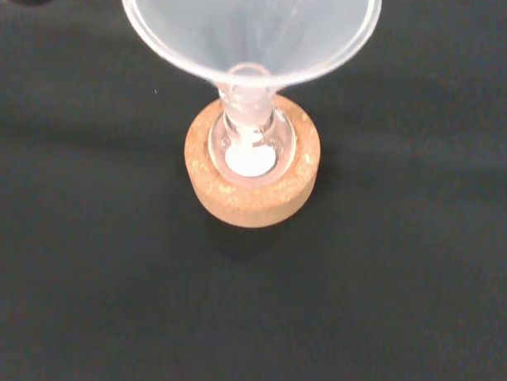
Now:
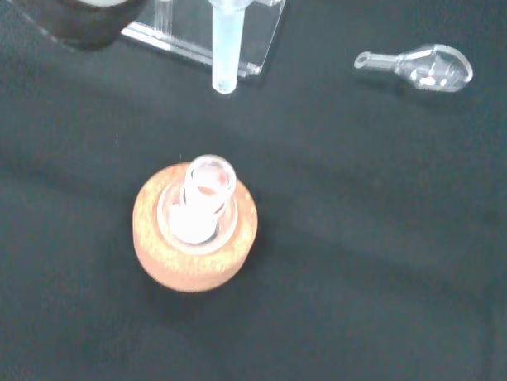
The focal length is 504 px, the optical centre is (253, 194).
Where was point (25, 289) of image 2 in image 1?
[91, 245]
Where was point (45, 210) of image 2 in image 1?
[98, 165]
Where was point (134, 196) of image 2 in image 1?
[184, 137]
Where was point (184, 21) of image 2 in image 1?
out of view
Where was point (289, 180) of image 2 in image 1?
[350, 97]
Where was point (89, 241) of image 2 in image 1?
[147, 190]
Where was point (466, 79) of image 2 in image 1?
out of view
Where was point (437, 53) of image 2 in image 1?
out of view
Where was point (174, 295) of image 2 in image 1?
[242, 233]
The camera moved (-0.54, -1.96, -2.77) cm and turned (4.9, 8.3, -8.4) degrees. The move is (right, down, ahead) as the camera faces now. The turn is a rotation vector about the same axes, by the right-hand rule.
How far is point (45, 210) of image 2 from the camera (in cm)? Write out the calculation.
Same point in image 1: (98, 165)
Lens distortion: small
Without the rotation = (98, 165) rotated by (-4.9, -8.3, 8.4) degrees = (18, 179)
Shift in y = 179 - 210 = -31 px
Pixels from centre = 179 - 194 = -15 px
Depth = (focal length * move down - pixels from centre * move ahead) / shift = (504 * (-1.96) - (-15) * (-2.77)) / (-31) = (-987.84 - 41.55) / (-31) = -1029.39 / (-31) = 33.2 cm
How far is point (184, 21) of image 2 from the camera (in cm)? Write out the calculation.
Same point in image 1: out of view, so can't triangulate
Depth ≈ 43.7 cm
